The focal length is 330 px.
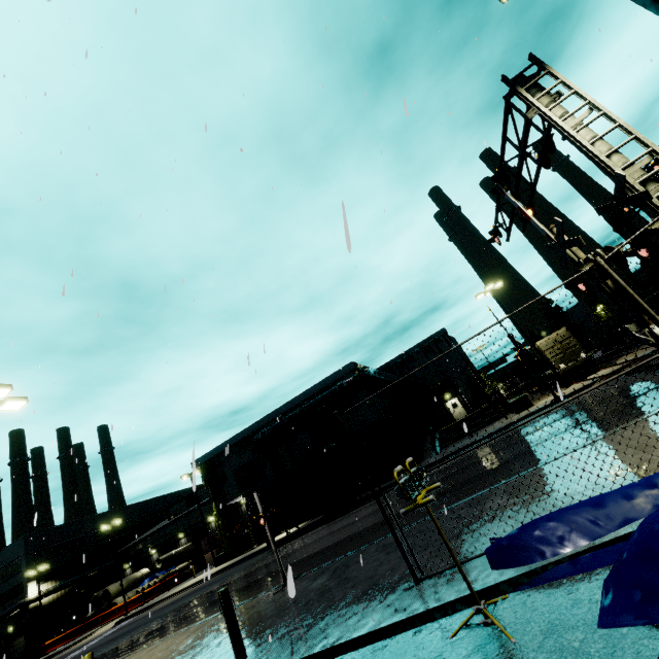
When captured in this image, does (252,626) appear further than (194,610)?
No

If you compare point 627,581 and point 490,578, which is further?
point 490,578

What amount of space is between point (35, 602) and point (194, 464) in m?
67.8

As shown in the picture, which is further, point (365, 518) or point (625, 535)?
point (365, 518)

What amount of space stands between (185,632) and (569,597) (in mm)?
12835

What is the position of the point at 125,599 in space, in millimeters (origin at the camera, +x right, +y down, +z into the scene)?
(-23514, 31095, 37906)

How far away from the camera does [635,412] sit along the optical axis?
9.89m

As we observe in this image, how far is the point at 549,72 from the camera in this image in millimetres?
8547

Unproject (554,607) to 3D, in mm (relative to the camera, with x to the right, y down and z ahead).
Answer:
(2418, 2982, 3541)

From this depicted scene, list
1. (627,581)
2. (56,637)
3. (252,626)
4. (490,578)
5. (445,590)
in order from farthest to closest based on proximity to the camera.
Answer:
(56,637)
(252,626)
(445,590)
(490,578)
(627,581)

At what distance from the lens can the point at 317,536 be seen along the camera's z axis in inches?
762

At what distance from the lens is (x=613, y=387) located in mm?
16469

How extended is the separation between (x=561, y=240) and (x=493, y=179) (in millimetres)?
3997

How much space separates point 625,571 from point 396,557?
5189 millimetres

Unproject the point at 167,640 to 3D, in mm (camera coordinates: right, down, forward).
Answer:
(-5576, 10709, 11328)

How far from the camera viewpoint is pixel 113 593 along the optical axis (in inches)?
1641

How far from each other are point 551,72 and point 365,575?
1304 centimetres

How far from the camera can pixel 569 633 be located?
3096mm

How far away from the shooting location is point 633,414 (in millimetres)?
9789

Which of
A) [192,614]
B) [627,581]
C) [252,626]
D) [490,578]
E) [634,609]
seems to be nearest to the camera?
[634,609]

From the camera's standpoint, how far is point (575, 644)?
2957 millimetres

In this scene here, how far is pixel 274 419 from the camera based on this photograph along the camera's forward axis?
113ft

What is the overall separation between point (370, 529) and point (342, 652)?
938 centimetres
